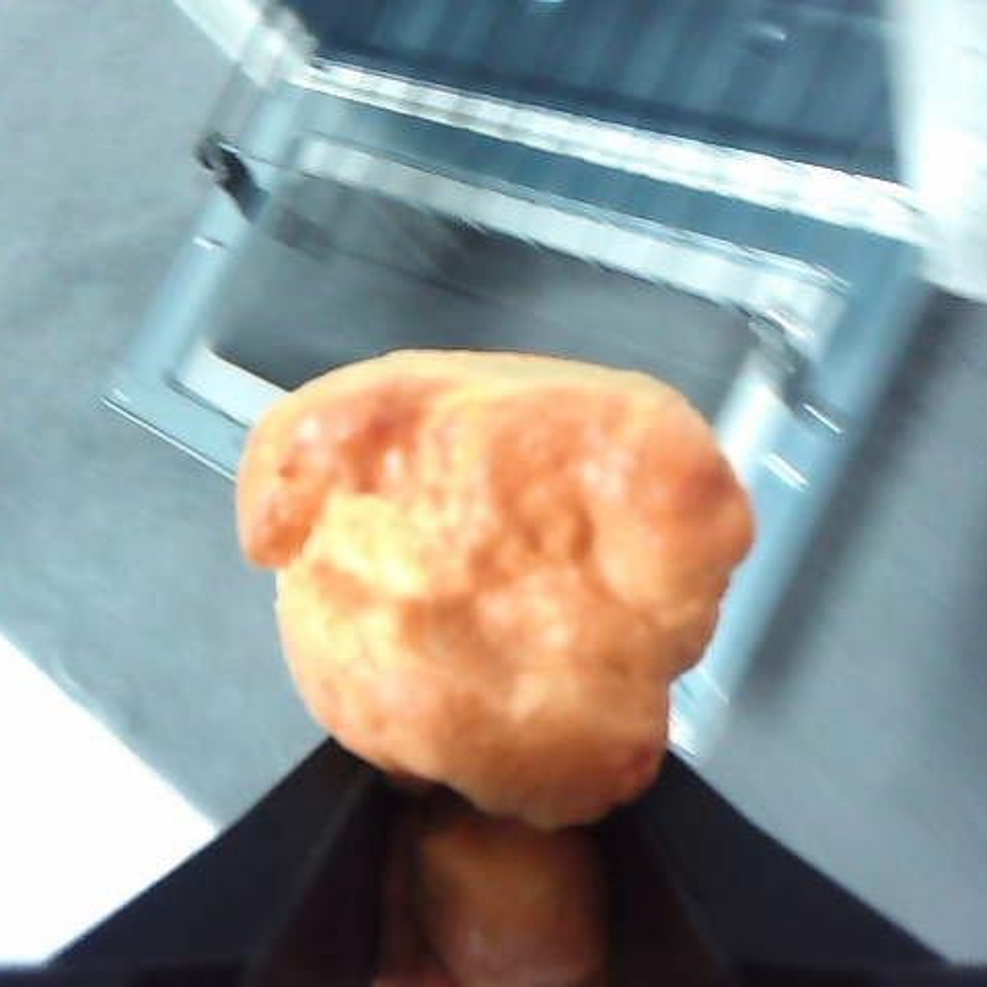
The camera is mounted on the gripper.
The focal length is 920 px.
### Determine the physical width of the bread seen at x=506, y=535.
I'd estimate 4.8 centimetres.

